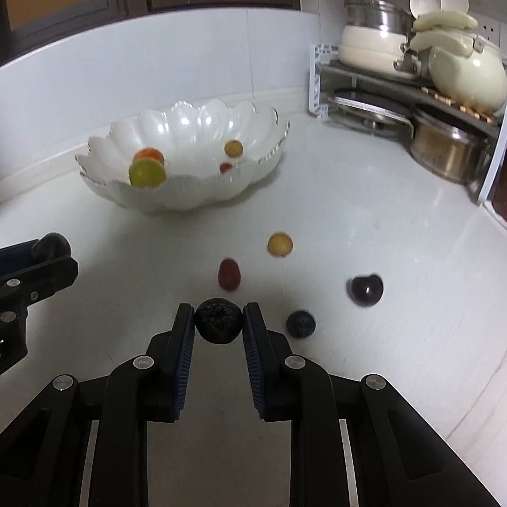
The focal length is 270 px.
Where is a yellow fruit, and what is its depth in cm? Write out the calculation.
Location: (146, 172)
Edge pixels: (128, 172), (165, 172)
Apparent span = 165 − 128 = 37 px
Actual span ≈ 4.5 cm
Distance from the camera = focal length × actual span / apparent span = 270 × 4.5 / 37 = 32.8 cm
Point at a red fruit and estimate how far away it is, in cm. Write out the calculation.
Location: (229, 273)
Edge pixels: (229, 258), (229, 291)
Apparent span = 291 − 258 = 33 px
Actual span ≈ 2.9 cm
Distance from the camera = focal length × actual span / apparent span = 270 × 2.9 / 33 = 23.7 cm
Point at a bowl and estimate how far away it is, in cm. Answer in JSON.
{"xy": [190, 135], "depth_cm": 43.9}
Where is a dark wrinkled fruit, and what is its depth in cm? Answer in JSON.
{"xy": [217, 317], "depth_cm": 11.7}
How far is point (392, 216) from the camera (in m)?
0.28
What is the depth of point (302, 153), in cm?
40.4
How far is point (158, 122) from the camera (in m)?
0.43
